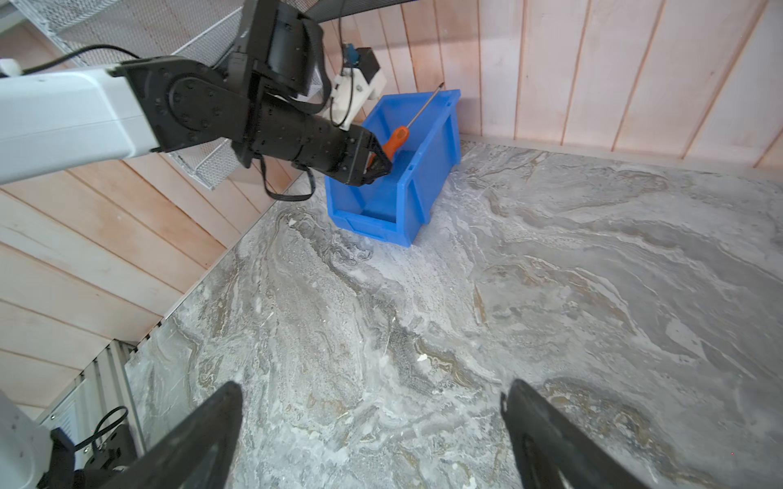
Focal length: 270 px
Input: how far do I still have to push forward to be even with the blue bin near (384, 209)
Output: 41.3 cm or so.
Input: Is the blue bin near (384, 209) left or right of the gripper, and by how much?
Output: Looks like 2.7 cm to the right.
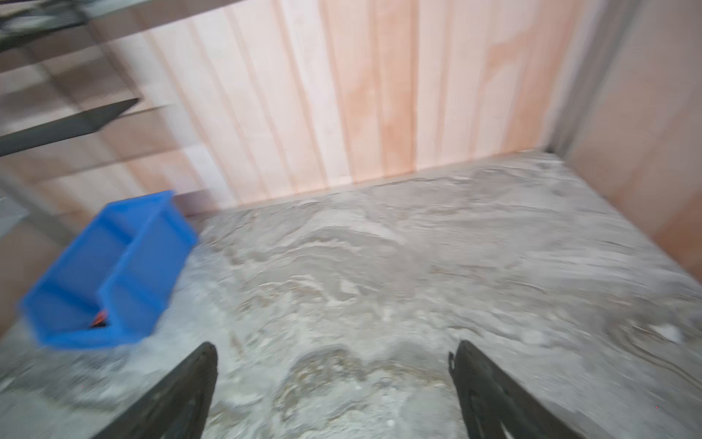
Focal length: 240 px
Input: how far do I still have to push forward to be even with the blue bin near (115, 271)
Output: 21.5 cm or so.
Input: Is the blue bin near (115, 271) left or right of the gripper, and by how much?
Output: Looks like 30.3 cm to the left.
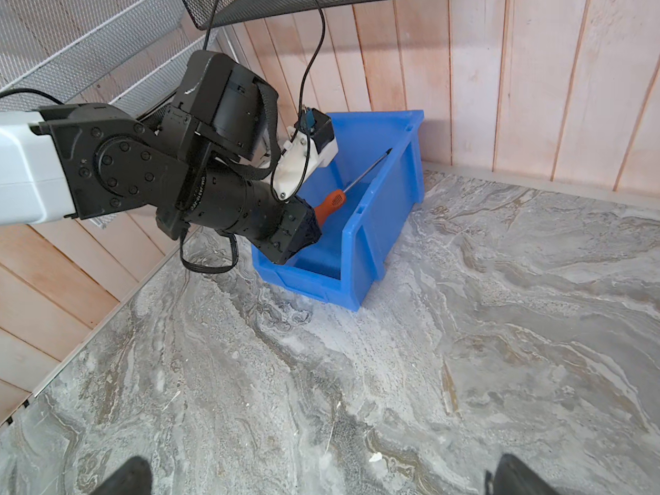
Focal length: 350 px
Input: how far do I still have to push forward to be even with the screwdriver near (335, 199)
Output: 41.7 cm or so.
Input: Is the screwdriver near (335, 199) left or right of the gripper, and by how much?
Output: Looks like 2.6 cm to the right.
